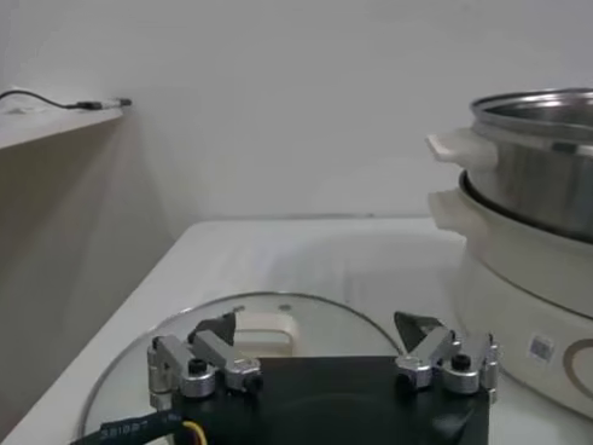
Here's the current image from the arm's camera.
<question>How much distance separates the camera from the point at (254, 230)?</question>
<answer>68.1 cm</answer>
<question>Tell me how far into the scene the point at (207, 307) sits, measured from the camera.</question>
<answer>46.9 cm</answer>
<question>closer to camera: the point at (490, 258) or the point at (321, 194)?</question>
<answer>the point at (490, 258)</answer>
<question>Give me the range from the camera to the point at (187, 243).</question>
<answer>64.6 cm</answer>
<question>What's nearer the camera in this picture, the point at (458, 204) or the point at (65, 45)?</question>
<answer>the point at (458, 204)</answer>
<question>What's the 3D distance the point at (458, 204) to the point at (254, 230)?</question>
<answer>38.7 cm</answer>
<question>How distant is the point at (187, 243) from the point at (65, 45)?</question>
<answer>38.0 cm</answer>
